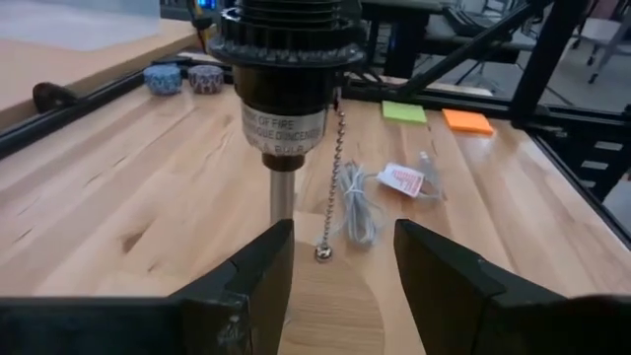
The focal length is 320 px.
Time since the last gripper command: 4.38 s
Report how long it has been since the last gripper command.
It has been 4.38 s since the last gripper command.
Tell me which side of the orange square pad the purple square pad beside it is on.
The square pad beside the orange one is green, not purple, and it is on the left.
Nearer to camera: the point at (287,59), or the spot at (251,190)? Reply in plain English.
The point at (287,59).
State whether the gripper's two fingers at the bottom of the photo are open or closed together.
The gripper's fingers are open, with a gap between them.
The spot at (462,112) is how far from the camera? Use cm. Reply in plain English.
Roughly 55.4 cm from the viewpoint.
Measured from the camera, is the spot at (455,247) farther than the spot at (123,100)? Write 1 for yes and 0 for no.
0
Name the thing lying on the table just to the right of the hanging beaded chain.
It is a bundled light grey cord.
